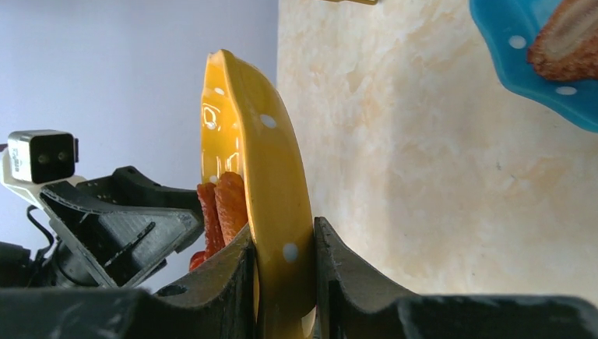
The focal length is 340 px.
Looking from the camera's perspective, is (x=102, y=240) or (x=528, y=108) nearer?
(x=528, y=108)

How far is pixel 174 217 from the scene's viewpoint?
0.245 metres

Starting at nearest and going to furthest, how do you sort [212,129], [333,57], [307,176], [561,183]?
[561,183] < [212,129] < [333,57] < [307,176]

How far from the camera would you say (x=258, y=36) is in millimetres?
690

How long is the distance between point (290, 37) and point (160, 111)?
289 millimetres

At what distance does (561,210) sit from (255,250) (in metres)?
0.159

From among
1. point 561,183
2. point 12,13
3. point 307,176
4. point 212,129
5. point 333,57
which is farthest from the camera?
point 12,13

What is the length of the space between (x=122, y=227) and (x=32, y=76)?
0.506 m

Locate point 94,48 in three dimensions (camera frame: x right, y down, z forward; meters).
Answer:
(-0.367, -0.216, 0.602)

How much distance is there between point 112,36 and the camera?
23.93 inches

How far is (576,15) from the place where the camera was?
0.132 metres

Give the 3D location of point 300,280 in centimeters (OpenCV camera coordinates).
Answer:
(0.0, 3.7, 11.3)

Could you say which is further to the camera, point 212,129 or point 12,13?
point 12,13

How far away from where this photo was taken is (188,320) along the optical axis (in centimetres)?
4.4

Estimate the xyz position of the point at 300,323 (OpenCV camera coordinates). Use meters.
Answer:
(0.001, 0.052, 0.113)

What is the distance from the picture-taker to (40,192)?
9.75 inches

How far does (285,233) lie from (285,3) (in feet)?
1.924

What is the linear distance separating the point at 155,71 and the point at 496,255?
2.086 feet

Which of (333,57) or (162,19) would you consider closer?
(333,57)

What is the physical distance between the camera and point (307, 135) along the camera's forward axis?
20.06 inches

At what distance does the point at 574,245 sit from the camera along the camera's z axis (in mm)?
162

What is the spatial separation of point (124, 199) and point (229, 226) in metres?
0.192

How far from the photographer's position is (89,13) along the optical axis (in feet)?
1.937
